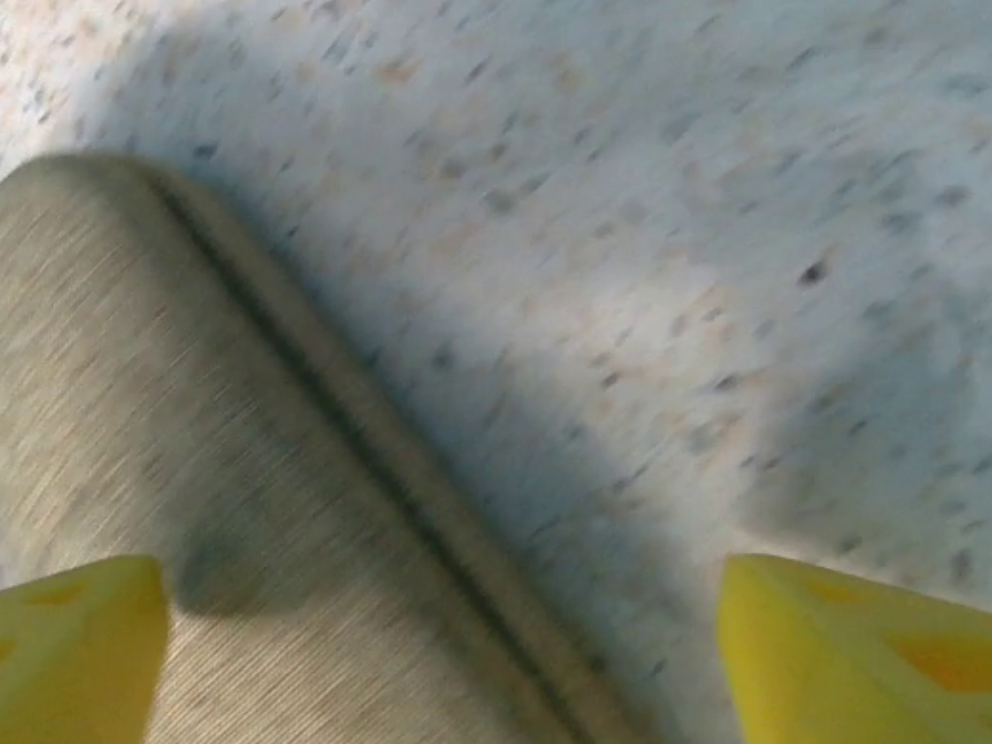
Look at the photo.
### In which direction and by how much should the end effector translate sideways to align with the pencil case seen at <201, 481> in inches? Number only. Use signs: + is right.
-1.2

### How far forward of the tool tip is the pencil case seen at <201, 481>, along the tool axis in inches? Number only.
0.4

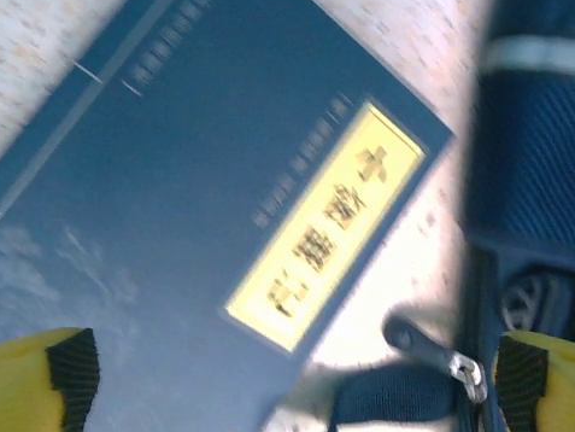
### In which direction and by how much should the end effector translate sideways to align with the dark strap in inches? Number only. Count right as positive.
+2.2

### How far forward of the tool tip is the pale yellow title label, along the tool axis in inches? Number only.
3.4

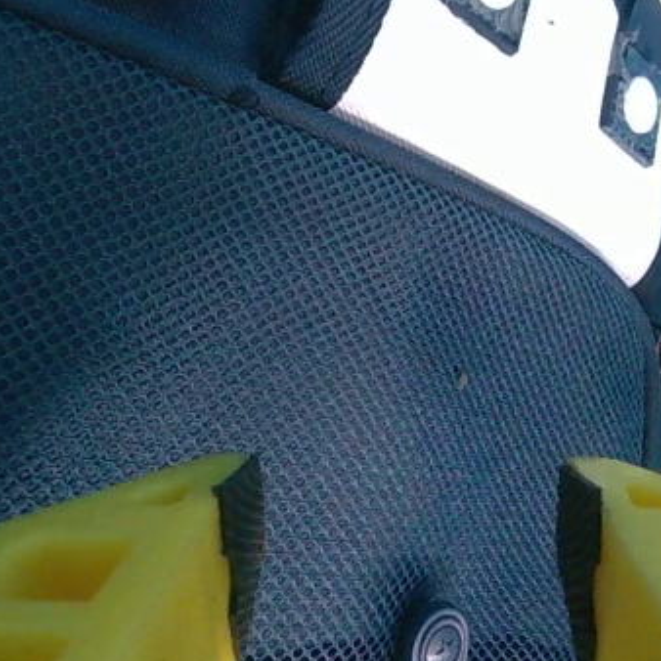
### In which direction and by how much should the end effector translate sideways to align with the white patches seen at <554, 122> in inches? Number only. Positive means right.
+1.1

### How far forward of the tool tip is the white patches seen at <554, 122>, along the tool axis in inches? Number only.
3.0

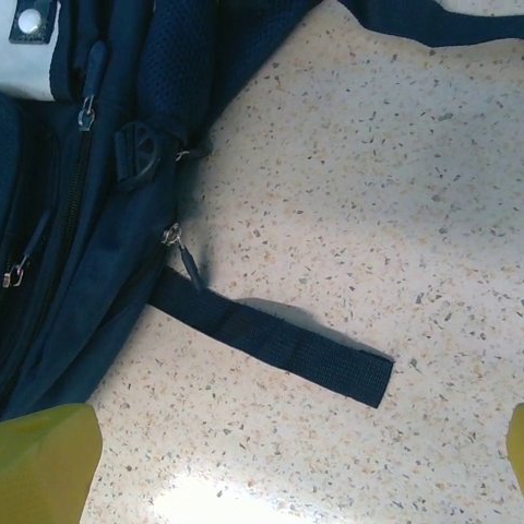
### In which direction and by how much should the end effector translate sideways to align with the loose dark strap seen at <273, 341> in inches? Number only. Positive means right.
-0.5

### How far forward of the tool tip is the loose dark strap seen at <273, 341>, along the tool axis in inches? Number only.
4.8

